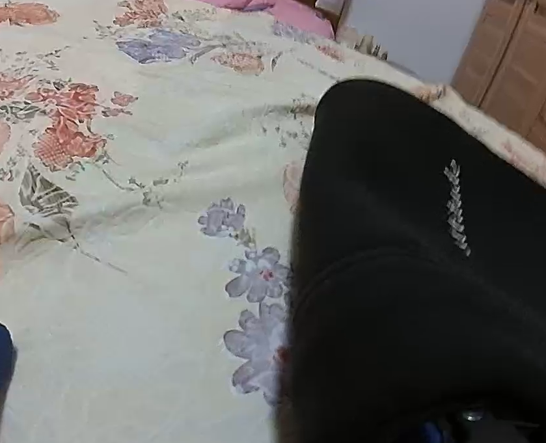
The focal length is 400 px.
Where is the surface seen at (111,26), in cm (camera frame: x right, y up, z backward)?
(-15.6, 20.3, -35.2)

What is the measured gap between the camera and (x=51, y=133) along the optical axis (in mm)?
178

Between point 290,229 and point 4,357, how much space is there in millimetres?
141

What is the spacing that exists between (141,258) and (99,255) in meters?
0.016

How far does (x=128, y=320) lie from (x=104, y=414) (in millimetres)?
36

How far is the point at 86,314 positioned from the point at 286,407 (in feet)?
0.255

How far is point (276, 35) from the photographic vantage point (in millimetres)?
451

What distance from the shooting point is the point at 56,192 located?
5.94 inches

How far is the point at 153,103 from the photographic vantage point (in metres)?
0.237

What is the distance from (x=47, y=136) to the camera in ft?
0.575

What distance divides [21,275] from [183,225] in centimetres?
7.2

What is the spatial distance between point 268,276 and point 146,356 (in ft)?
0.218

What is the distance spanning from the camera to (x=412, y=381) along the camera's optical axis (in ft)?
0.261

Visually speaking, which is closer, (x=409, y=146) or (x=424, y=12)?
(x=409, y=146)

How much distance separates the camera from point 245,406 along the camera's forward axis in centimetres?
12.7

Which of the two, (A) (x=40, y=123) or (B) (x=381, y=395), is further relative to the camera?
(A) (x=40, y=123)

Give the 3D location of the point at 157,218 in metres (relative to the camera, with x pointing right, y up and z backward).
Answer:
(-0.049, 0.001, -0.166)

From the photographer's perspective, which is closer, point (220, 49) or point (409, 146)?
point (409, 146)

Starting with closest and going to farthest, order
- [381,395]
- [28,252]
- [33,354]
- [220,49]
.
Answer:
1. [381,395]
2. [33,354]
3. [28,252]
4. [220,49]

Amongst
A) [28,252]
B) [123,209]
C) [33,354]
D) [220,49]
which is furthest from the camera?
[220,49]

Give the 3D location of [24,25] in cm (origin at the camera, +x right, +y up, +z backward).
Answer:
(-22.2, 18.8, -28.9)

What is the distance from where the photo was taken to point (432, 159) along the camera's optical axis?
205mm

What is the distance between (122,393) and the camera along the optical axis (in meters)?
0.110
